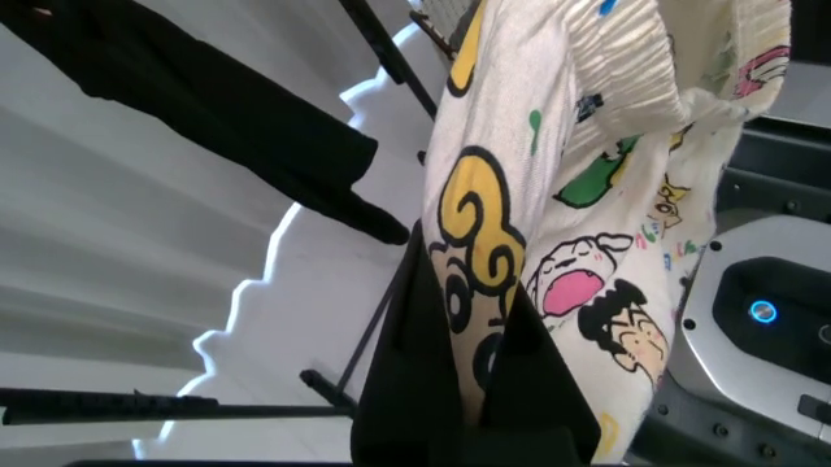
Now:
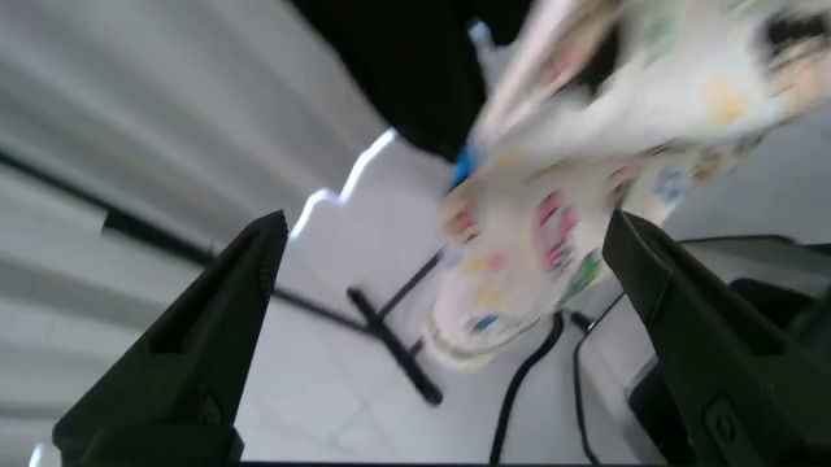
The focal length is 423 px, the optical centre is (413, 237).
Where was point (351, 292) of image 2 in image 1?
[305, 378]
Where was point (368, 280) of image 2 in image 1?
[318, 359]
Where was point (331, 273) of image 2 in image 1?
[280, 361]
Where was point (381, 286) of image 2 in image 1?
[331, 361]
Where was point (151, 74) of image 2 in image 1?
[26, 228]
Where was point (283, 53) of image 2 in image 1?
[164, 168]
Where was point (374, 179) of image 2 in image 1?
[295, 254]
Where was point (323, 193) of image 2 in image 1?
[247, 282]
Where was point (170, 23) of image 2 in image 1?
[34, 175]
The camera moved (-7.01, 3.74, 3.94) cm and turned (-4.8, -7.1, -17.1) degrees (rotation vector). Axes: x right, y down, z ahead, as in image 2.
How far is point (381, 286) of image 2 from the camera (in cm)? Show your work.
In image 1: (331, 361)
Lens distortion: small
Without the rotation = (331, 361) rotated by (4.8, 7.1, 17.1) degrees = (358, 301)
Parallax in x = 358 - 381 = -23 px
Pixels from centre = 358 - 413 = -55 px
Depth = (focal length * move right - pixels from centre * move ahead) / parallax = (423 * (-7.01) - (-55) * 3.94) / (-23) = (-2965.23 - (-216.7)) / (-23) = -2748.53 / (-23) = 119.5 cm
